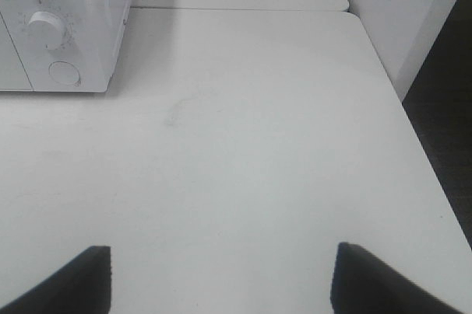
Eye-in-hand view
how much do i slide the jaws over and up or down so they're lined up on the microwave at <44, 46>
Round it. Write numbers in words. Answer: seven inches left, two inches up
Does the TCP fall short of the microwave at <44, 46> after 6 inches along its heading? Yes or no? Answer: yes
